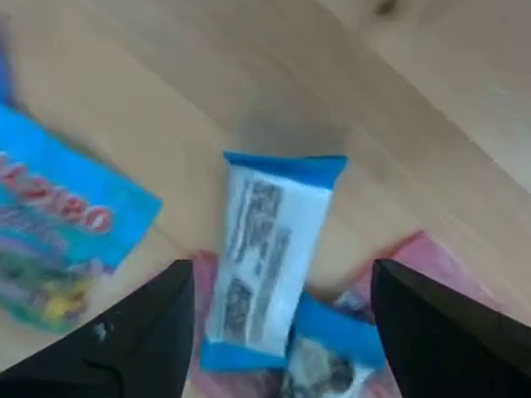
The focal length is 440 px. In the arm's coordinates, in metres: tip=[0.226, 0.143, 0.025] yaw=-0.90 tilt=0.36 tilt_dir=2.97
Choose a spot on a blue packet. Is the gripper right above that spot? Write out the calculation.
Blue packet: pixel (280, 188)
Going straight down, the gripper lands at: (310, 234)
Gap right in the image ≈ -0.010 m
Gap up in the image ≈ 0.012 m
Image right, in the arm's axes = (cos(yaw), sin(yaw)) = (cos(-0.90), sin(-0.90)) = (0.622, -0.783)
Image up, in the arm's axes = (-sin(yaw), cos(yaw)) = (0.783, 0.622)
Move = gap right × image right + gap up × image up = -0.010 × (0.622, -0.783) + 0.012 × (0.783, 0.622) = (0.003, 0.015) m
Target = tip + move = (0.226, 0.143) + (0.003, 0.015) = (0.229, 0.158) m
Length of the move = √(0.003² + 0.015²) = 0.015 m
Lined up (within 0.02 m)? 0.015 < 0.02, so yes
